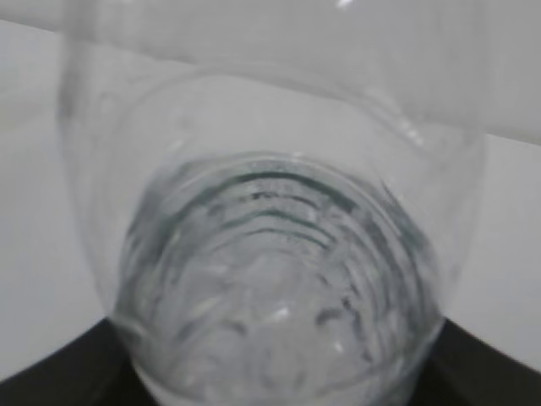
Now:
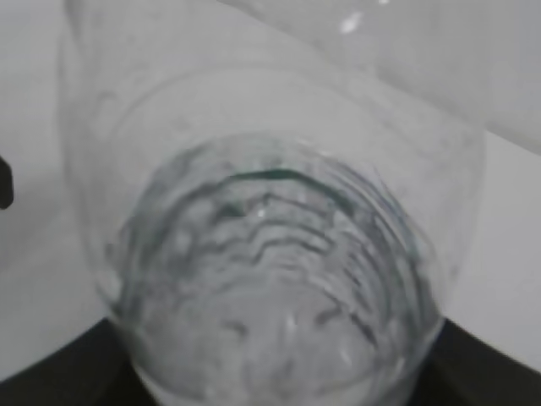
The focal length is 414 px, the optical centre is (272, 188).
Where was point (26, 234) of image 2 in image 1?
out of view
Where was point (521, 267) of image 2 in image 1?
[405, 205]
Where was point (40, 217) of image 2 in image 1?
out of view
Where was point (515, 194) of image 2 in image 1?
[386, 146]
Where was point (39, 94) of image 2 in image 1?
out of view
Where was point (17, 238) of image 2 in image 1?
out of view
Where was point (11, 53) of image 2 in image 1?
out of view
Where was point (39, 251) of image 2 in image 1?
out of view
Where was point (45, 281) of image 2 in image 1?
out of view
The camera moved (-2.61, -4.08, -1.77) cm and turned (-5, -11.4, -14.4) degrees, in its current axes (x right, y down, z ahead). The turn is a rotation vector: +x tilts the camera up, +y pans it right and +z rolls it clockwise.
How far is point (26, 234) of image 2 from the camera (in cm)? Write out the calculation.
Match in image 1: out of view, so can't triangulate
Estimated depth ~ 28.1 cm
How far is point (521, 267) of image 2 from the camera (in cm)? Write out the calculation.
Match in image 1: (405, 205)
Lens distortion: small
Corrected for the turn = (405, 205) rotated by (5, 11.4, 14.4) degrees = (497, 215)
Parallax in y = 215 - 267 = -52 px
Pixels from centre = 215 - 188 = 27 px
Depth = (focal length * move down - pixels from centre * move ahead) / parallax = (414 * (-4.08) - 27 * (-1.77)) / (-52) = (-1689.12 - (-47.79)) / (-52) = -1641.33 / (-52) = 31.6 cm
